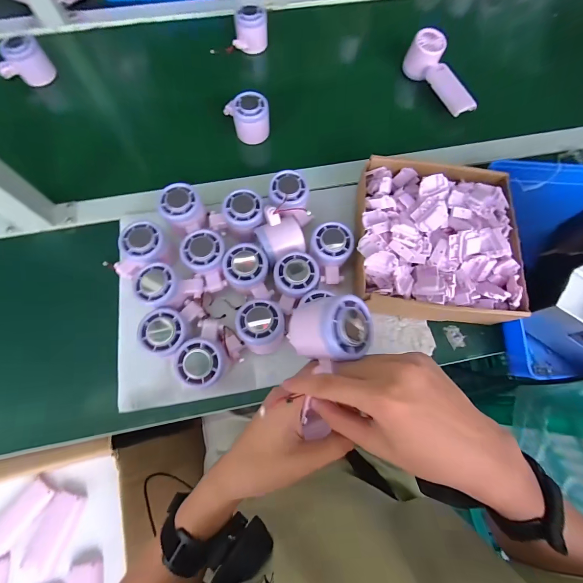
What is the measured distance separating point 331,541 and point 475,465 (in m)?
0.146

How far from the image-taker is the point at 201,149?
36.16 inches

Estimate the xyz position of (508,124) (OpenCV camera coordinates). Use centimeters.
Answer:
(81.2, -62.6, 113.5)

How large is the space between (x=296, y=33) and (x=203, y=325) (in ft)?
2.617

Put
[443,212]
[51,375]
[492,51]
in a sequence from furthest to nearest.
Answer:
[492,51] > [51,375] > [443,212]

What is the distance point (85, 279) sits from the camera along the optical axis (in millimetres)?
632

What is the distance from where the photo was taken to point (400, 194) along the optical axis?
1.301ft

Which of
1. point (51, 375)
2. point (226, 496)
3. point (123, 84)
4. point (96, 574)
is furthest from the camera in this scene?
point (123, 84)

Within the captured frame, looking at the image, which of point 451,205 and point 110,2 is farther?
point 110,2

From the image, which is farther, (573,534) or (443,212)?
(443,212)

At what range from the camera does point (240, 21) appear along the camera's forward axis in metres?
0.552

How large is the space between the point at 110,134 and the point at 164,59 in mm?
228

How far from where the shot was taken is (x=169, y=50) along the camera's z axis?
73.8cm

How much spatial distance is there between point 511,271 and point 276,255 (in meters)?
0.294

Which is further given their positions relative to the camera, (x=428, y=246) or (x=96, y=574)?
(x=96, y=574)

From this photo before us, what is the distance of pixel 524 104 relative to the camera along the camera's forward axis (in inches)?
42.33

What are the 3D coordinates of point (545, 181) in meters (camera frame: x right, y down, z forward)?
(0.396, -0.173, 0.474)

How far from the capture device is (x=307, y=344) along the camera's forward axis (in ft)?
0.880

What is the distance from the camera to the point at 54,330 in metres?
0.580

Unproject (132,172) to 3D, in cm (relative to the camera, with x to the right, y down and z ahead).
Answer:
(-44.1, -33.1, 84.2)

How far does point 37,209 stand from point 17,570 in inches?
19.60

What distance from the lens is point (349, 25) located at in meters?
0.713

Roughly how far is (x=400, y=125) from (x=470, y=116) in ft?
2.214
